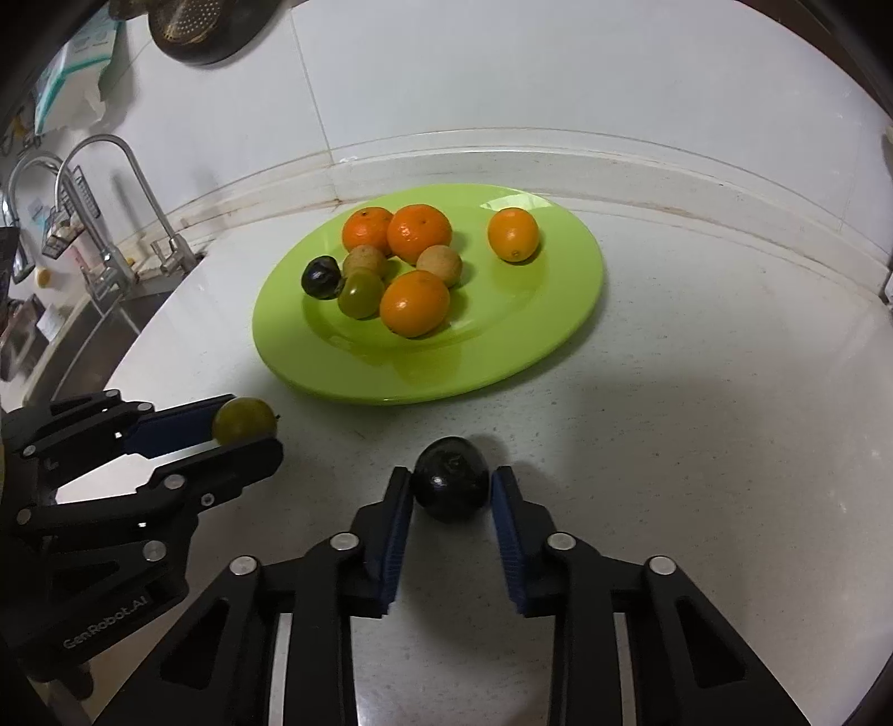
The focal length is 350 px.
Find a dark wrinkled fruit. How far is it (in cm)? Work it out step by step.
Position in the image: (451, 477)
Edge pixels: (425, 449), (476, 510)
Size in pixels = sqrt((476 - 425)**2 + (510 - 449)**2) = 80 px
Actual size ~ 2.6 cm
Distance = focal length * actual size / size in pixels = 350 * 2.6 / 80 = 11.4 cm
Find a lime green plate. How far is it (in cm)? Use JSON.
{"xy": [509, 316], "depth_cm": 16.5}
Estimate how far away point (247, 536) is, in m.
0.122
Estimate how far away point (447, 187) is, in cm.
25.0
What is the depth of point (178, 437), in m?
0.106
